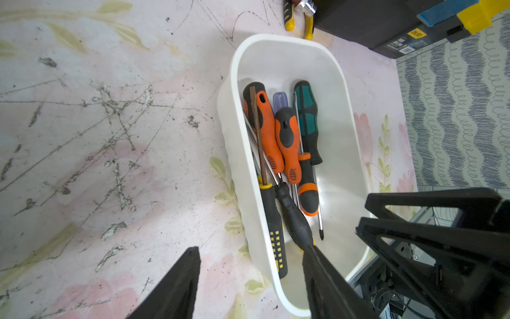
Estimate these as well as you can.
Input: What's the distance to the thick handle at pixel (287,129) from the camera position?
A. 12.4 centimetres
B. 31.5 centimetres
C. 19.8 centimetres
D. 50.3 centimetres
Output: C.
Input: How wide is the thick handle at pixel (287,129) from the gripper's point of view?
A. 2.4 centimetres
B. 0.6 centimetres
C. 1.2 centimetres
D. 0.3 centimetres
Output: A.
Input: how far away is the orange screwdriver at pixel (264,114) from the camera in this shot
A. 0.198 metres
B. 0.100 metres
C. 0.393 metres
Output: A.
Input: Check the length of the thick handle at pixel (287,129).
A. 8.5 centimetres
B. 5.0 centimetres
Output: A.
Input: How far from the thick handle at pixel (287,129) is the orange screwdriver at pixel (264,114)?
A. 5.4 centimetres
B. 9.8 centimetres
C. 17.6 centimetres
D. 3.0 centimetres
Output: D.
